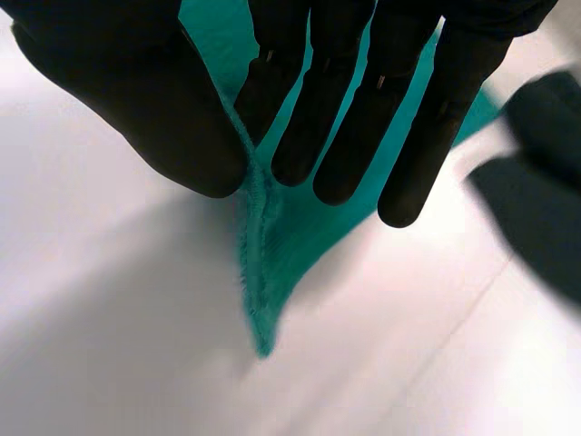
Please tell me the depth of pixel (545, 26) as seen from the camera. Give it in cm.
approximately 54.5 centimetres
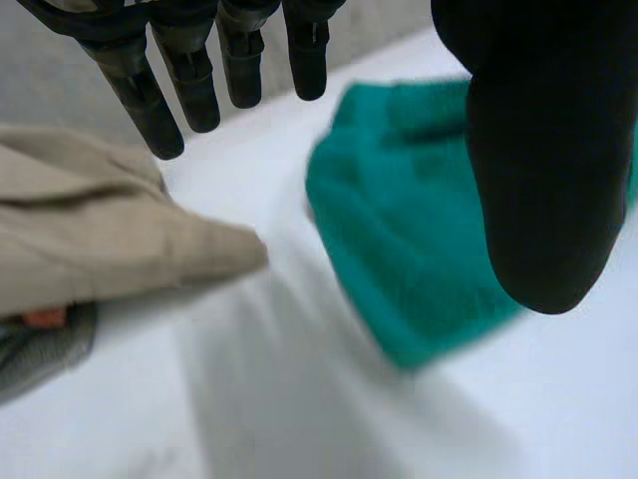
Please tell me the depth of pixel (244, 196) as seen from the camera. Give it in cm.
approximately 38.6 centimetres
